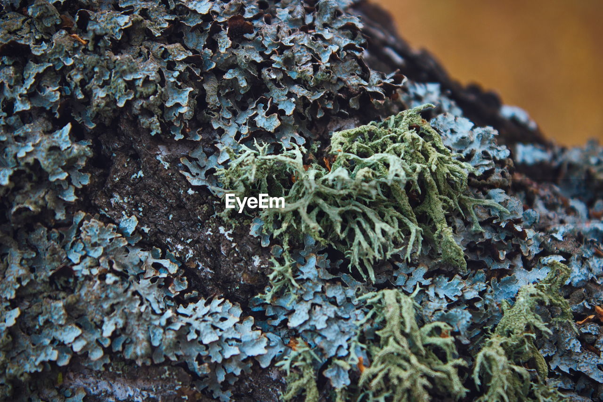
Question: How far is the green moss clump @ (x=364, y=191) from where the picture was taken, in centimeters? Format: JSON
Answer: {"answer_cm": 9.0}

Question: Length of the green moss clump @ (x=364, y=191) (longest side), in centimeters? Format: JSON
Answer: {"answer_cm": 5.5}

